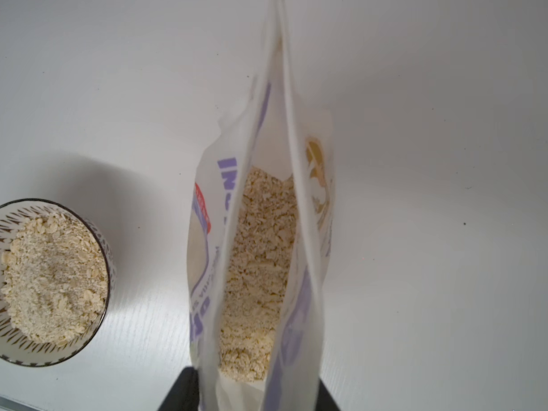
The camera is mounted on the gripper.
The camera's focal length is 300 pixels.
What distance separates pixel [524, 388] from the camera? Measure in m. approx. 0.279 m
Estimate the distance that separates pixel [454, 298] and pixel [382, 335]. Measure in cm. approx. 7.0 cm
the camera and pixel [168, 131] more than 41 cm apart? no
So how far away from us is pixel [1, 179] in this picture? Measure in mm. approx. 258 mm
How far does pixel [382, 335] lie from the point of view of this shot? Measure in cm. approx. 27.4 cm
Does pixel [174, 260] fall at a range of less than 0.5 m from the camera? yes
